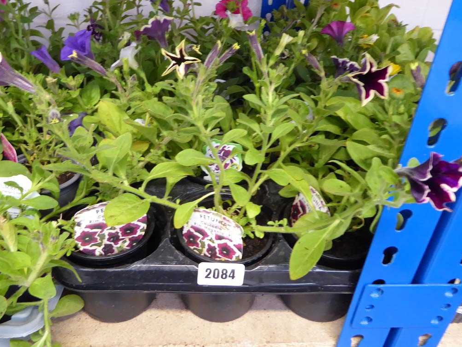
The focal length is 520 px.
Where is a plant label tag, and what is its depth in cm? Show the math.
Pixel: (213, 235)
Opposite edges: (187, 222), (242, 250)
Size in pixels = √((242 - 187)² + (250 - 222)²) = 62 px
Physical size ≈ 7.5 cm
Depth = focal length · physical size / size in pixels = 520 · 7.5 / 62 = 62.9 cm
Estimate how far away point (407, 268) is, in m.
0.621
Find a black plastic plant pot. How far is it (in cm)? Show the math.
Pixel: (120, 256)
Opposite edges: (82, 264), (153, 231)
Size in pixels = √((153 - 82)² + (264 - 231)²) = 78 px
Physical size ≈ 9.8 cm
Depth = focal length · physical size / size in pixels = 520 · 9.8 / 78 = 65.3 cm
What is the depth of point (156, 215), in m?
0.726
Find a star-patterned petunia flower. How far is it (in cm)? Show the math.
Pixel: (370, 79)
Opposite edges: (368, 54), (372, 99)
Size in pixels = √((372 - 368)² + (99 - 54)²) = 45 px
Physical size ≈ 4.7 cm
Depth = focal length · physical size / size in pixels = 520 · 4.7 / 45 = 54.3 cm
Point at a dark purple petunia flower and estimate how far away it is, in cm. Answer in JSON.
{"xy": [435, 180], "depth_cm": 47.7}
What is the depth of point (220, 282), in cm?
63.7
